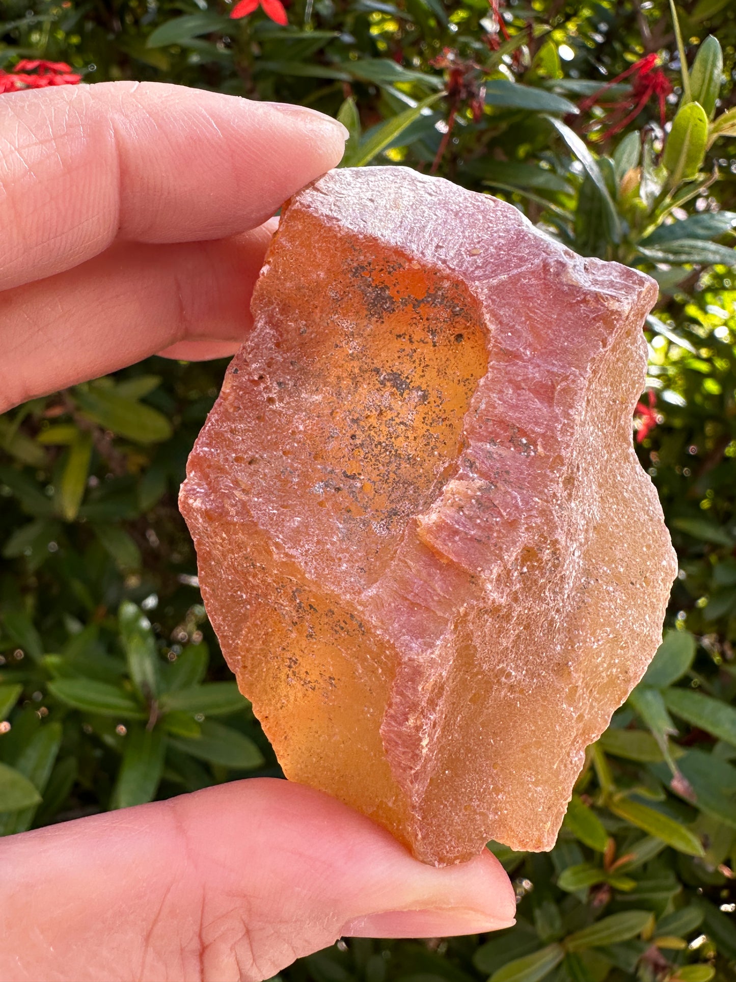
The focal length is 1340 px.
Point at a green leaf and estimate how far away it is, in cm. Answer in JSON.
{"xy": [591, 173], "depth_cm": 34.9}
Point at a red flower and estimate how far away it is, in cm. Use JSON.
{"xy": [635, 97], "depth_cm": 40.1}
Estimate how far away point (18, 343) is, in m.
0.360
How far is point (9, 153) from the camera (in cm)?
30.1
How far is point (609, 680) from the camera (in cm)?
31.5
